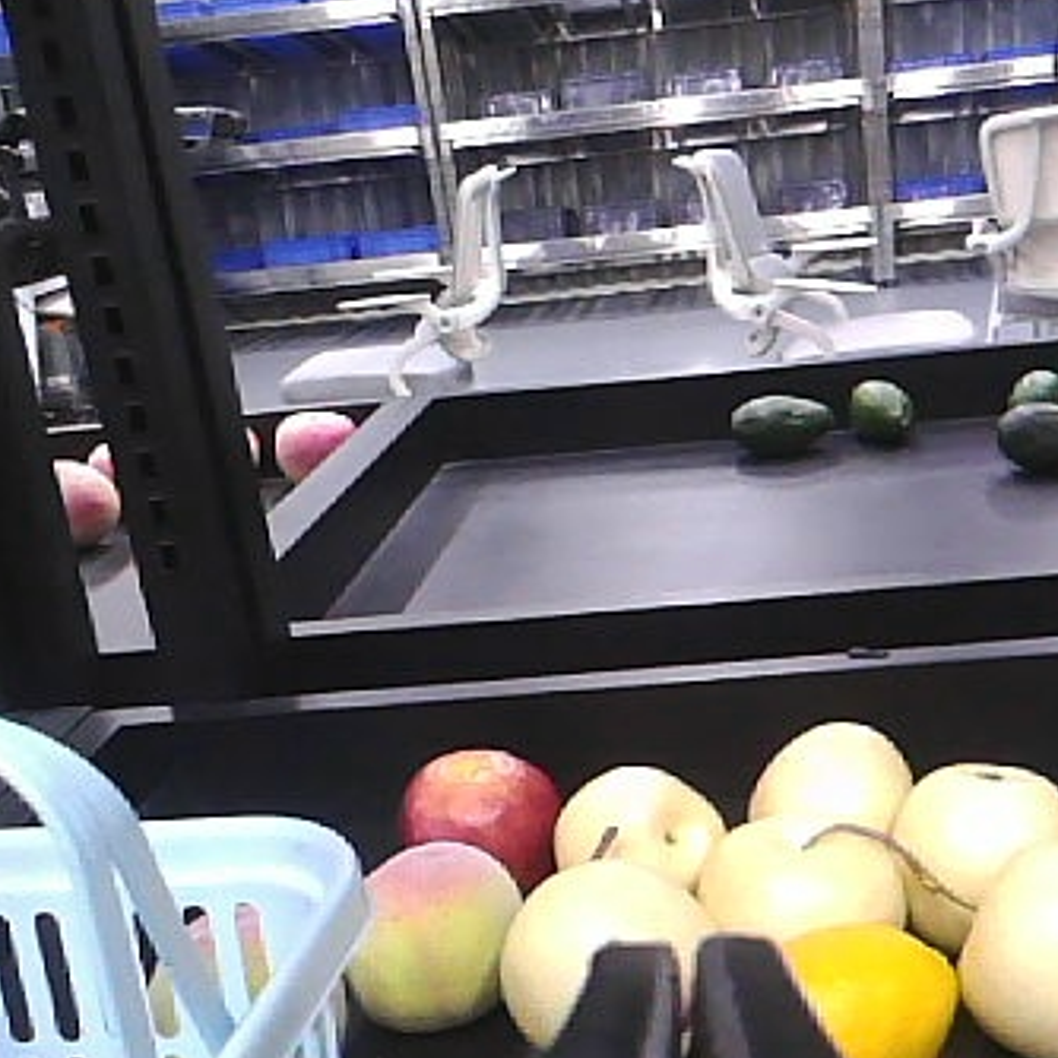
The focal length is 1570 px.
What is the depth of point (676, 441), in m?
1.586
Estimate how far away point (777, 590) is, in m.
0.905
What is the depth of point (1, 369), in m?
0.859
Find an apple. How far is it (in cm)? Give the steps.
Position in the image: (593, 904)
Opposite edges: (502, 973), (705, 910)
Size in the image = √((705 − 502)² + (973 − 910)²) = 213 px
Actual size ≈ 8.0 cm
Depth = focal length × actual size / size in the image = 1570 × 8.0 / 213 = 59.0 cm
